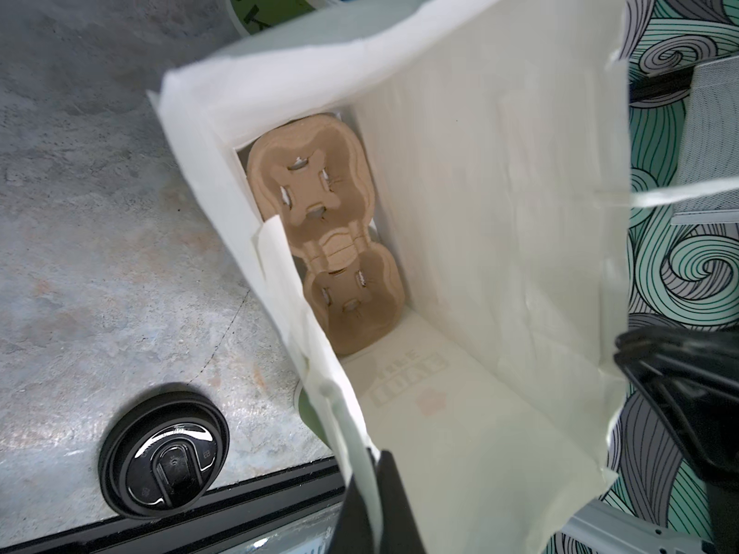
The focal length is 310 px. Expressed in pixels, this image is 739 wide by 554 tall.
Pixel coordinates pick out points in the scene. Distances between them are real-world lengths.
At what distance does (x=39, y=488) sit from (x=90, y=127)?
237 mm

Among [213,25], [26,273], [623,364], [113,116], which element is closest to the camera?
[623,364]

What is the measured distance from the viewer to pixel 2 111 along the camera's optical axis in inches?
7.59

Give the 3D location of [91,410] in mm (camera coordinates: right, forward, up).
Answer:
(-205, 228, -92)

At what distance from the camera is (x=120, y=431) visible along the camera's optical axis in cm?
22.9

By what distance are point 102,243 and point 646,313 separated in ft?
2.970

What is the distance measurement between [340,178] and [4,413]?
0.867 feet

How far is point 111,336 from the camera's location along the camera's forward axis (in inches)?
9.20

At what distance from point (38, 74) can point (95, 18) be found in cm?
5.4

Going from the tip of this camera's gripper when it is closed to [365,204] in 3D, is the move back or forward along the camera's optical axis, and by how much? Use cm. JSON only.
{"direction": "forward", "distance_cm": 15.2}

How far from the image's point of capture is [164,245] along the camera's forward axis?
0.834 ft

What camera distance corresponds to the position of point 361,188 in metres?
0.244

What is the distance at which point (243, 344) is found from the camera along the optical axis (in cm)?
30.3

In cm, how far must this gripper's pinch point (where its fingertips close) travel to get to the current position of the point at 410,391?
13.5

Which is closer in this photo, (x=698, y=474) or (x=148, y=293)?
(x=698, y=474)

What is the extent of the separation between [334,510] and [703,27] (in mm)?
982

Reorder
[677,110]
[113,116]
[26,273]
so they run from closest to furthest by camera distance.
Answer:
[26,273]
[113,116]
[677,110]

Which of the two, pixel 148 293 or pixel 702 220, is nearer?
pixel 148 293

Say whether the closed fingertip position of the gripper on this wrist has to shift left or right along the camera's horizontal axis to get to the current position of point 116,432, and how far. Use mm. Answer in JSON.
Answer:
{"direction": "left", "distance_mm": 188}

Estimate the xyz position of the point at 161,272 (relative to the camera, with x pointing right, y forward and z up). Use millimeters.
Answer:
(-169, 254, 3)

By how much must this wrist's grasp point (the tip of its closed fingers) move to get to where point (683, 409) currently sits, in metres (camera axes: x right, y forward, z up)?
(0.121, 0.024, 0.004)

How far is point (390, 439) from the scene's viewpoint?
0.197 m

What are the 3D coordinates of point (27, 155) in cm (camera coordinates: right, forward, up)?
(-21.8, 20.0, 7.3)

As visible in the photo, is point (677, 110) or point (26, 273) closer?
point (26, 273)

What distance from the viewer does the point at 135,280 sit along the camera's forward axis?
242mm

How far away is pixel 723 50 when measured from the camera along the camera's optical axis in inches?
23.62

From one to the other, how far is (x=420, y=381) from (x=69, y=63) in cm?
31.7
